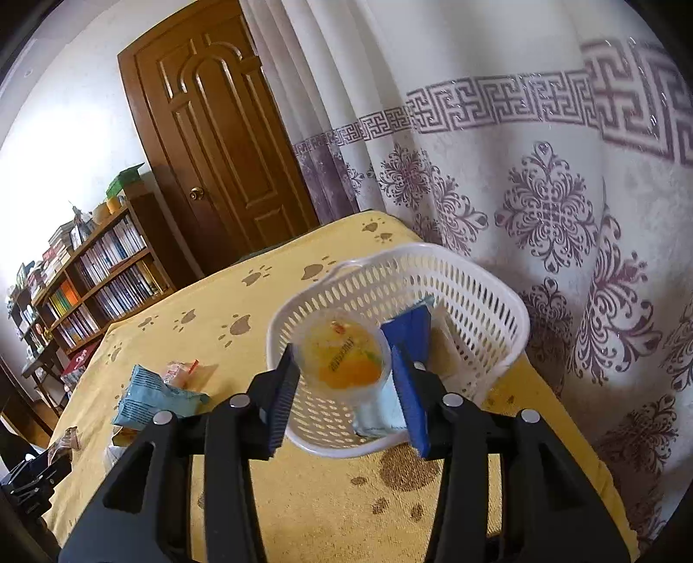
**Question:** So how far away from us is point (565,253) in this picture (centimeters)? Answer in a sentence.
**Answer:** In this image, the depth of point (565,253) is roughly 21.4 cm.

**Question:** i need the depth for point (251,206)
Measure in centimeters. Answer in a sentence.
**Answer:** The distance between the lens and point (251,206) is 130.5 cm.

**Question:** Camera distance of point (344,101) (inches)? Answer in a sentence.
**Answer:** Relative to the camera, point (344,101) sits at a depth of 21.8 in.

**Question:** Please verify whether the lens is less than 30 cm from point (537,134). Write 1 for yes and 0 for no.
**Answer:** 1

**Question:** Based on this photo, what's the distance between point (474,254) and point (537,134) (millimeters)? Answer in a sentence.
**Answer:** The 3D distance between point (474,254) and point (537,134) comes to 156 mm.

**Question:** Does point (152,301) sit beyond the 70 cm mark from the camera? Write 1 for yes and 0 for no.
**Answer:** 1

